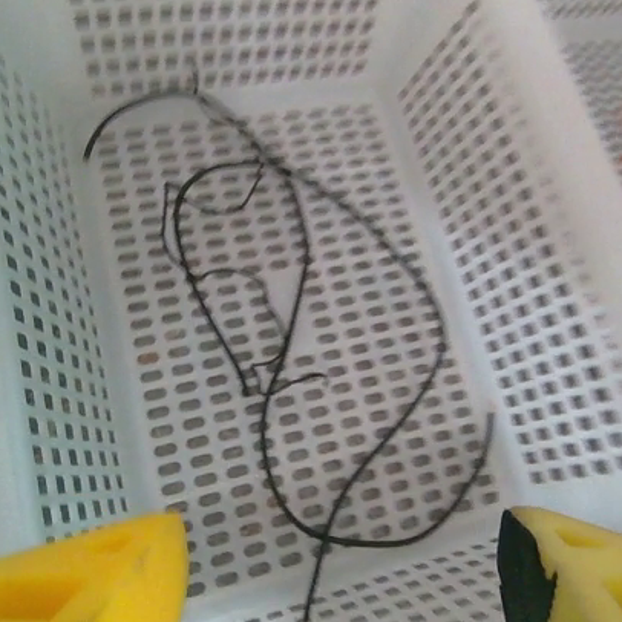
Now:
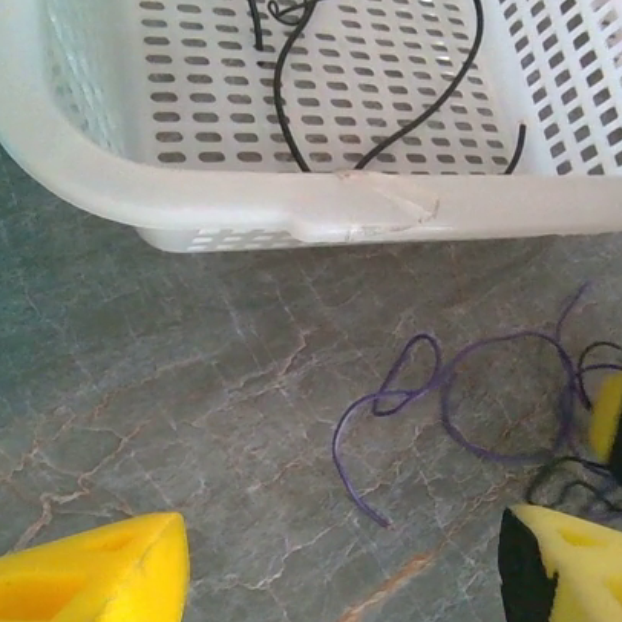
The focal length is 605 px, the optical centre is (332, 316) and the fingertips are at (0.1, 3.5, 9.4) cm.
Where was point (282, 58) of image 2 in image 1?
[267, 398]
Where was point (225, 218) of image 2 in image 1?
out of view
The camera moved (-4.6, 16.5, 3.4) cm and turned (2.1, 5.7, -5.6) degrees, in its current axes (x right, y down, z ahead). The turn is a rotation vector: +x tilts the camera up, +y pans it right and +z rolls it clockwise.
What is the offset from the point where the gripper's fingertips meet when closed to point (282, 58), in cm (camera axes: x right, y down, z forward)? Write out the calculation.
Match in image 1: (267, 398)
Lens distortion: small
Corrected for the turn = (267, 398) rotated by (-2.1, -5.7, 5.6) degrees = (196, 412)
Disparity in y = 412 - 58 = 354 px
Pixels from centre = 412 - 316 = 96 px
Depth = (focal length × move down - pixels from centre × move ahead) / disparity = (605 × 16.5 - 96 × 3.4) / 354 = (9982.5 - 326.4) / 354 = 9656.1 / 354 = 27.3 cm
Right of the camera = (x - centre x) × depth / focal length = (282 - 332) × 27.3 / 605 = -2.3 cm
Down from the camera = (y - centre y) × depth / focal length = (58 - 316) × 27.3 / 605 = -11.6 cm
From the fingertips = (right, down, depth) - fingertips = (-2.3, -11.6, 27.3) - (0.1, 3.5, 9.4) = (-2.4, -15.1, 17.9) cm
Is that point where the fingertips would close? no
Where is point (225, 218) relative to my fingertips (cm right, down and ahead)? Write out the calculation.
Match in image 1: out of view, so can't triangulate
Depth ≈ 12.8 cm
Right of the camera = (x - centre x) × depth / focal length = (225 - 332) × 12.8 / 605 = -2.3 cm
Down from the camera = (y - centre y) × depth / focal length = (218 - 316) × 12.8 / 605 = -2.1 cm
From the fingertips = (right, down, depth) - fingertips = (-2.3, -2.1, 12.8) - (0.1, 3.5, 9.4) = (-2.4, -5.6, 3.4) cm
Is that point where the fingertips would close? no
